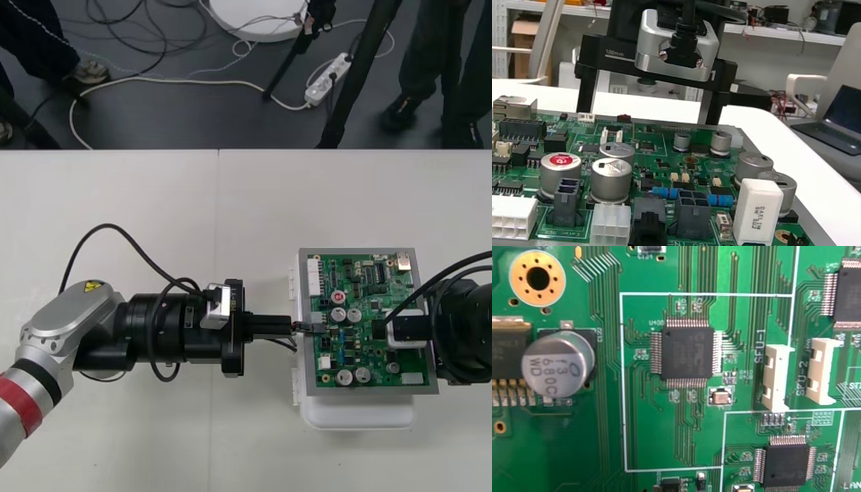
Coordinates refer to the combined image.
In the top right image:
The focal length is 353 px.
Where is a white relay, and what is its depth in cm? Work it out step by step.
Position in the image: (755, 210)
Endpoints: (750, 243), (764, 180)
Apparent size = sqrt((764 - 750)**2 + (243 - 180)**2) = 65 px
Physical size ~ 2.5 cm
Depth = focal length * physical size / apparent size = 353 * 2.5 / 65 = 13.6 cm
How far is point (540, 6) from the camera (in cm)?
234.5
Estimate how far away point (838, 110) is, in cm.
165.3
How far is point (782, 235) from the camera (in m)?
0.146
